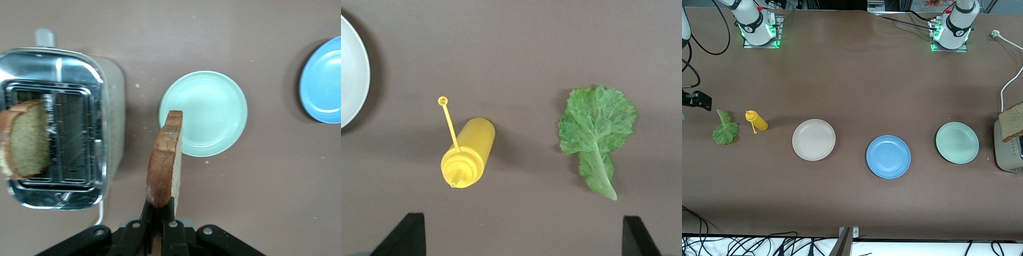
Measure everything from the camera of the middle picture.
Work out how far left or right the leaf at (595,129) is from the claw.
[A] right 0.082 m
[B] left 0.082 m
[A] right 0.082 m

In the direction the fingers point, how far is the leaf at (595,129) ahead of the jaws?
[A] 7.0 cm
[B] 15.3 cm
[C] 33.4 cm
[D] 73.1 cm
[C] 33.4 cm

